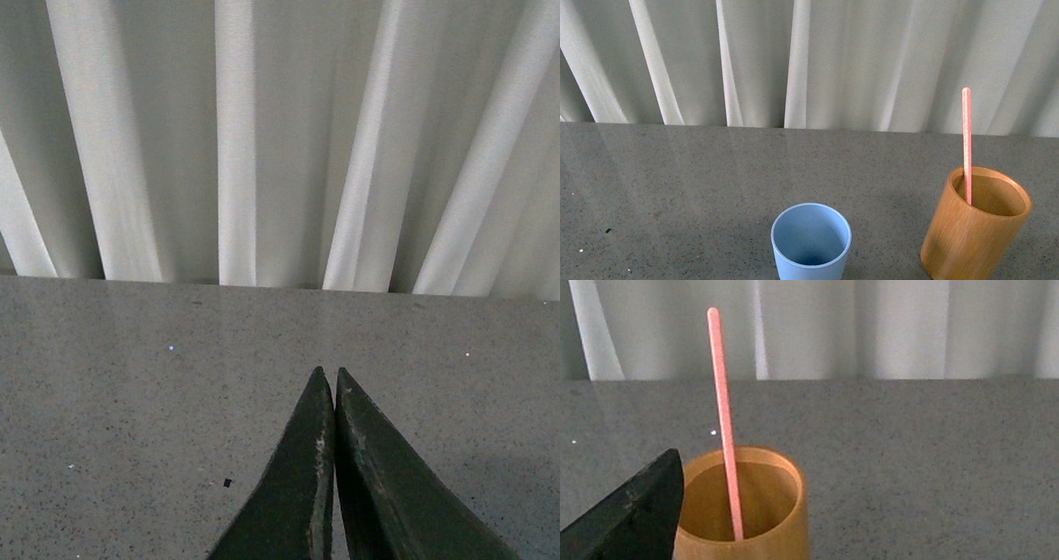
**What distance is the chopstick at pixel (723, 418) from the robot's fingertips (cm)? Use a full sentence.**
From the end effector fingertips to the chopstick at pixel (723, 418) it is 26 cm.

**What planar nudge makes the fingers point straight at the holder at pixel (742, 557) (cm)? Use a full sentence.**
Lining the jaws up with the holder at pixel (742, 557) requires a translation of 7 cm to the left and 18 cm down.

**What distance along the pointing axis separates the jaws from the holder at pixel (742, 557) (cm)? Use a full sentence.**
Counting only the direction the gripper points, the holder at pixel (742, 557) is ahead of the jaw tips by 12 cm.

